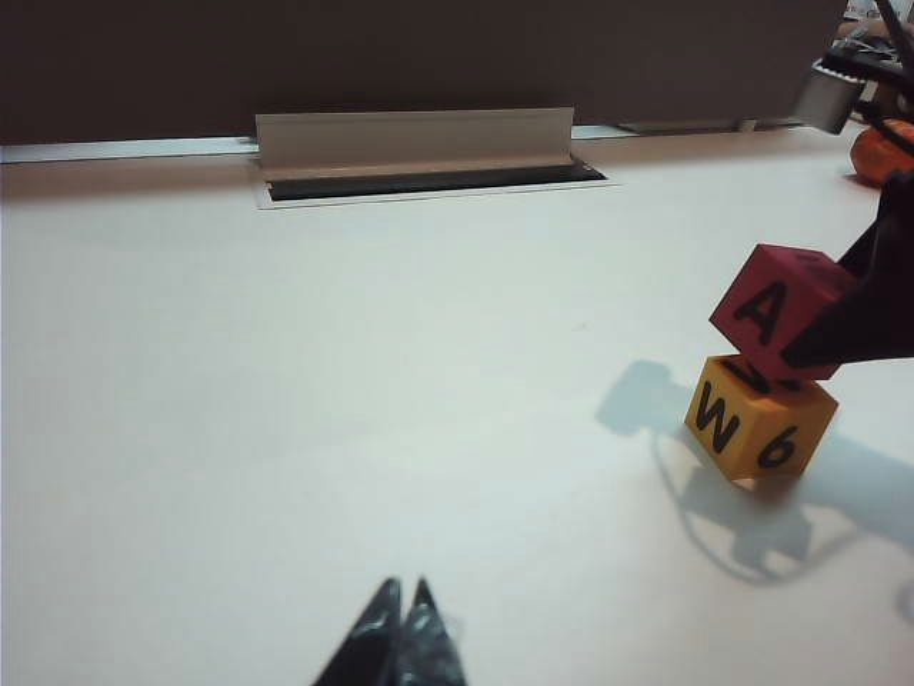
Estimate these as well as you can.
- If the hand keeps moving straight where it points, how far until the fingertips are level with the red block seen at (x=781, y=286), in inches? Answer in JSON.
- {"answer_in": 9}
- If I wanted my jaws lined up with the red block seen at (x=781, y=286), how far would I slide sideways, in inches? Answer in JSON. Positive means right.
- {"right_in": 6}
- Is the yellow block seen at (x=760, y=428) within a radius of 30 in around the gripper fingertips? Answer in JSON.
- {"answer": true}
